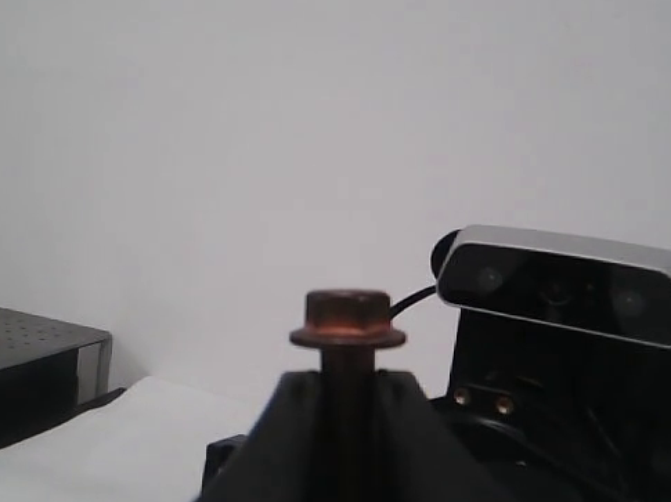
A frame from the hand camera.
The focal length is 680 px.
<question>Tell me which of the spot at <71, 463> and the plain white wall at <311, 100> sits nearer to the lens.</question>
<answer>The spot at <71, 463>.</answer>
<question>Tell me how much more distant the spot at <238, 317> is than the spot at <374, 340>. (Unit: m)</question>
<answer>Approximately 0.677 metres.</answer>
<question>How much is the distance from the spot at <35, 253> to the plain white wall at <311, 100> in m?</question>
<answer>Approximately 0.403 metres.</answer>
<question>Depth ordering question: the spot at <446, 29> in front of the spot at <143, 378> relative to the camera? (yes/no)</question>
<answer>Yes.</answer>
